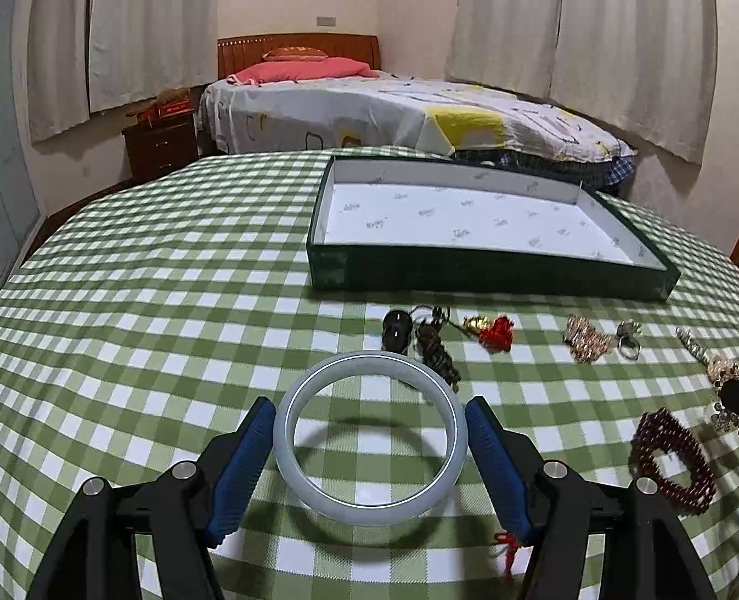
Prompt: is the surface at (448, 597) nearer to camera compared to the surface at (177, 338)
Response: yes

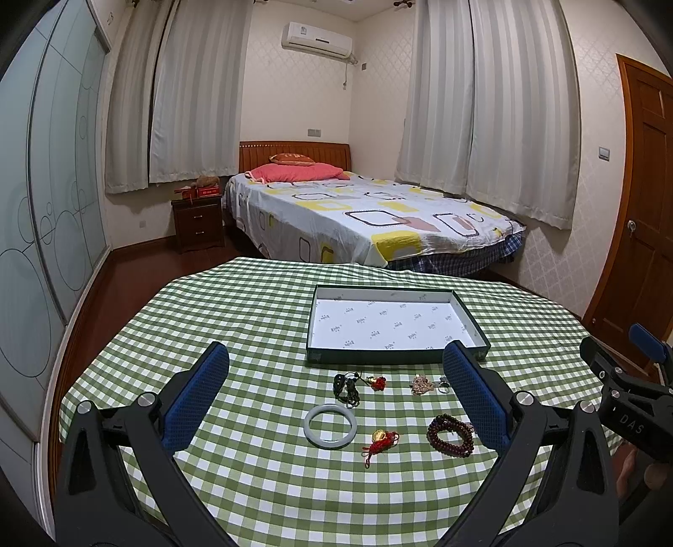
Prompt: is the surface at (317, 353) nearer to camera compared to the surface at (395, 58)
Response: yes

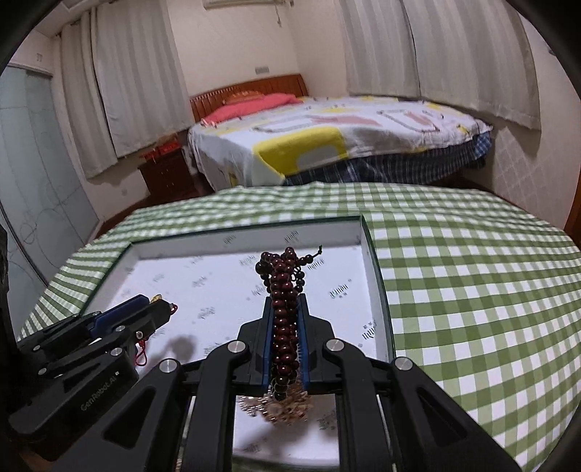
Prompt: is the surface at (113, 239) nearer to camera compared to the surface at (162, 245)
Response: no

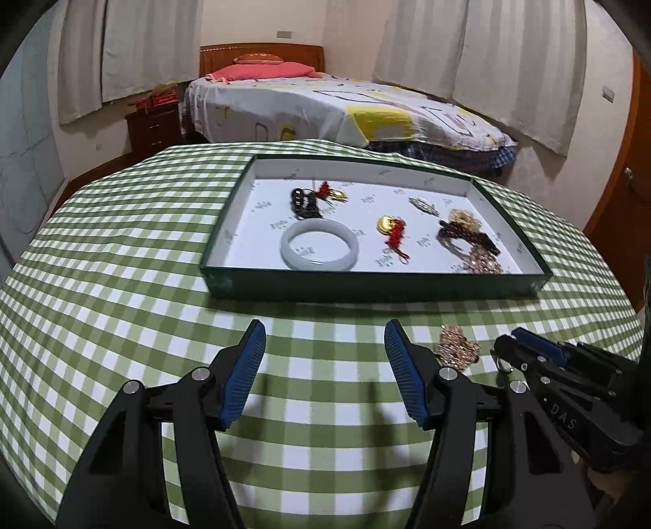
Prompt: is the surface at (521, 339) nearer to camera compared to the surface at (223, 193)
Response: yes

